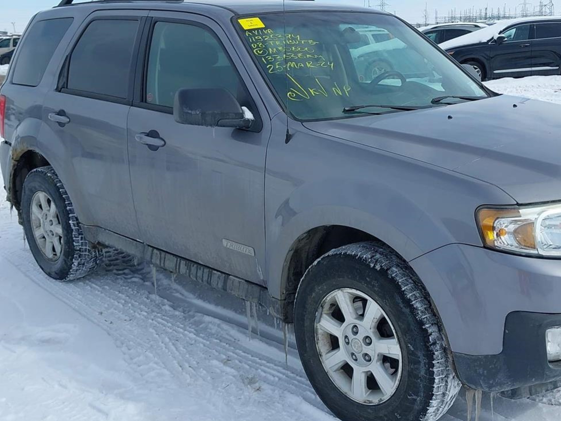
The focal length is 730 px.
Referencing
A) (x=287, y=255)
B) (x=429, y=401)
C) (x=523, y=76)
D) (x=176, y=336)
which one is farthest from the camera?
(x=523, y=76)

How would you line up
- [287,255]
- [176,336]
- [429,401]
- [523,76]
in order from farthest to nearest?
[523,76] > [176,336] > [287,255] > [429,401]

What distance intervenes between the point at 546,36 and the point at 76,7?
1487cm

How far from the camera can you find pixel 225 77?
12.5 feet

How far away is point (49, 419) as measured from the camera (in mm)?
3508

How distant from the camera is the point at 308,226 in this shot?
3233 millimetres

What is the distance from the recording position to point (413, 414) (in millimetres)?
2937

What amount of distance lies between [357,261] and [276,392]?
980mm

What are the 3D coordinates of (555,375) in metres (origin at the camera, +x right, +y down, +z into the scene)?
(1.05, 0.63, 2.69)

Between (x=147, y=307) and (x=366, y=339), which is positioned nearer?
(x=366, y=339)

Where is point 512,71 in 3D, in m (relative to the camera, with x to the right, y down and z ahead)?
(5.75, -3.46, 17.51)

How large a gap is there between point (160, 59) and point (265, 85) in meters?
0.97

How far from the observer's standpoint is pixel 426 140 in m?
3.09

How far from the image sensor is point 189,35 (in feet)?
13.5

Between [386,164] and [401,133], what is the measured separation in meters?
0.26

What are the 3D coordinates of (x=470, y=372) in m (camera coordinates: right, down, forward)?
(0.73, 0.63, 2.76)

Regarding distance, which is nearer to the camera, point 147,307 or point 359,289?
point 359,289

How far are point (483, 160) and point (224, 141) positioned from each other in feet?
4.51

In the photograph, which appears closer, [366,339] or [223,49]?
[366,339]

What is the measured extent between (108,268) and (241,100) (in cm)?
247

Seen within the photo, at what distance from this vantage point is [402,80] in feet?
13.1

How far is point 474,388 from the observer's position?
279 centimetres

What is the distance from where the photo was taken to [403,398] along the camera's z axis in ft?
9.69
